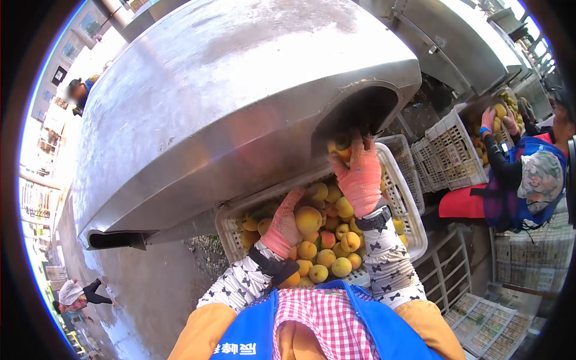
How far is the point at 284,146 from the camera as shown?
0.861ft

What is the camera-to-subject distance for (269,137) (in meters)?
0.224

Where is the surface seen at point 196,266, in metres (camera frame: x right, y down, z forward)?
(-0.961, 0.775, 1.380)

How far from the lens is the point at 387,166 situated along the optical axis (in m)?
0.502

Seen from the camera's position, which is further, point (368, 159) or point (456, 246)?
point (456, 246)

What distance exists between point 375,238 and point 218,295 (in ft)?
1.042

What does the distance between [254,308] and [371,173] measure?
293 mm

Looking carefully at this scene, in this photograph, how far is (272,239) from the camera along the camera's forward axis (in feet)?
1.100

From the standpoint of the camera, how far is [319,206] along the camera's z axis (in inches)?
15.84

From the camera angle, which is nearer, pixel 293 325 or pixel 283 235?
pixel 293 325

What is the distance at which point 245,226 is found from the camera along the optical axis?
522 millimetres

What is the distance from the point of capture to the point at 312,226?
355 millimetres

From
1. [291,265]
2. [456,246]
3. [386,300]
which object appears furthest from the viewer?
[456,246]

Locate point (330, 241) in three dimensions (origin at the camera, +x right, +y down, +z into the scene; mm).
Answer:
(94, 187, 569)

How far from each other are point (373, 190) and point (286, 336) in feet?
0.872

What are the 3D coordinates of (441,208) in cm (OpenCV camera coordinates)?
(69.0, 12.4, 70.9)

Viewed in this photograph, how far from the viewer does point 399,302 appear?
231mm

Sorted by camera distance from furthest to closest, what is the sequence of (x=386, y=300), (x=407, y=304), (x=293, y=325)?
(x=386, y=300), (x=407, y=304), (x=293, y=325)

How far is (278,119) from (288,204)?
0.181 meters

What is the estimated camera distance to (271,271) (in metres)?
0.330

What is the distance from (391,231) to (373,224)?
4.1cm

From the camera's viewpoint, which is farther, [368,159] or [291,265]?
[291,265]

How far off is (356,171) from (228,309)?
329 millimetres
